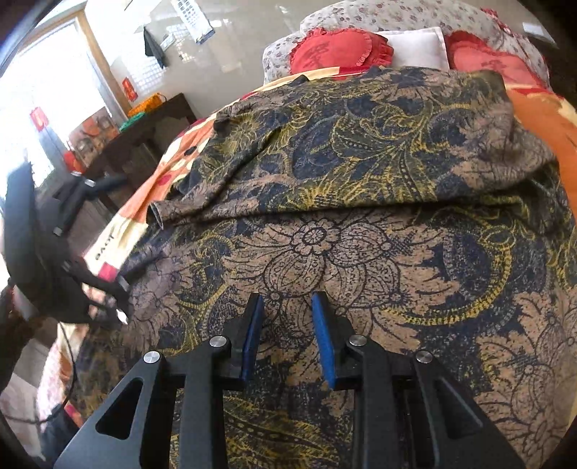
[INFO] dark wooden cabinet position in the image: [144, 144]
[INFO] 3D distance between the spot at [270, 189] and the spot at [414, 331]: 0.154 m
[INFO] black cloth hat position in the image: Not in this picture
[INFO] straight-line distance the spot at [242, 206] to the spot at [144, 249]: 0.148 m
